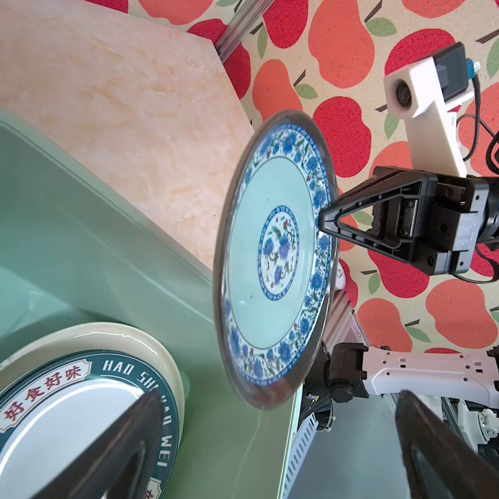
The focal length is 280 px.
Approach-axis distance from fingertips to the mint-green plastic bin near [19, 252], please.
177 millimeters
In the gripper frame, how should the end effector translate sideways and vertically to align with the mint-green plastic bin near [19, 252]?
left 253 millimeters, down 41 millimeters
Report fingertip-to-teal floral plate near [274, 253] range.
81 millimeters
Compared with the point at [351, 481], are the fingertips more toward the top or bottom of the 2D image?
top
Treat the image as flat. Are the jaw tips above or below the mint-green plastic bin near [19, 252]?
below
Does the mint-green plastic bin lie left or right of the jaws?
left
